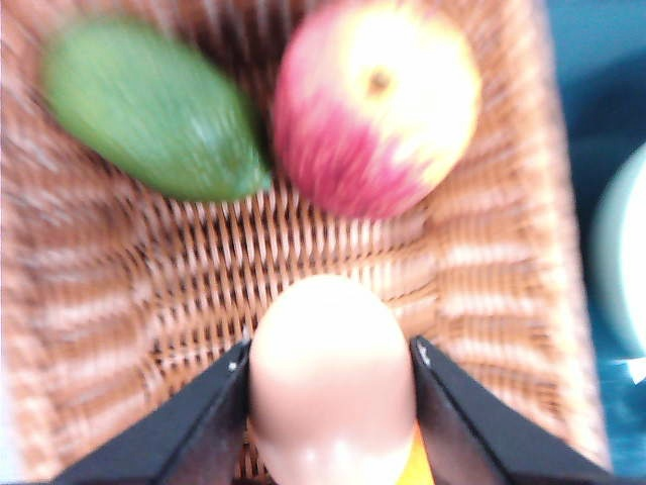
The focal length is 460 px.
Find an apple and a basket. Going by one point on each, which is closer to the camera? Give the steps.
Apple: at (379, 106), depth ~ 14.1 cm
Basket: at (485, 303), depth ~ 19.2 cm
Depths: 14.1 < 19.2
Closer to the camera: apple
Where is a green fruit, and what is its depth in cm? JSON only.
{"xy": [152, 117], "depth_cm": 15.1}
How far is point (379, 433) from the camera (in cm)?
10.5
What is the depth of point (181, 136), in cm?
15.5
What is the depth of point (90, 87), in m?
0.147
